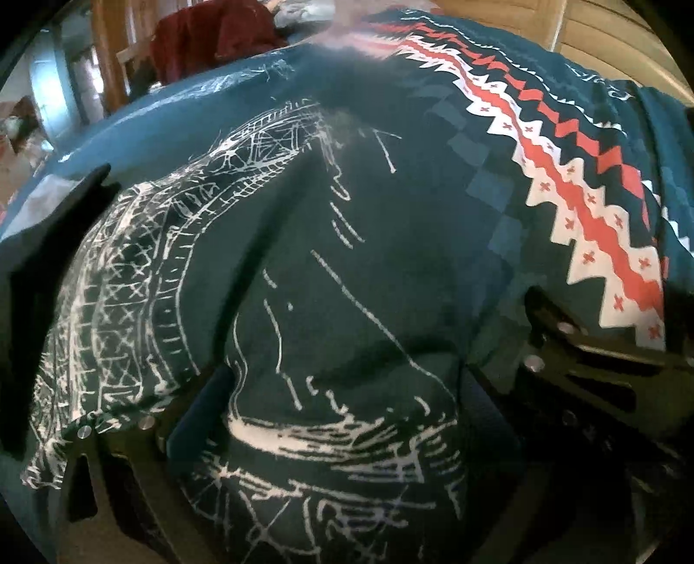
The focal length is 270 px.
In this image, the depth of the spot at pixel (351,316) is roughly 9.9 cm.
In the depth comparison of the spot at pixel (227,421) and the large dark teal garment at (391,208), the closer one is the spot at pixel (227,421).
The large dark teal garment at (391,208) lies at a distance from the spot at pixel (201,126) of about 24.8 cm.
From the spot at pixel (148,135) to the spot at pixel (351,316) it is 36.5 cm.
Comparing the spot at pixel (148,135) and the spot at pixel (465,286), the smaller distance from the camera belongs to the spot at pixel (465,286).
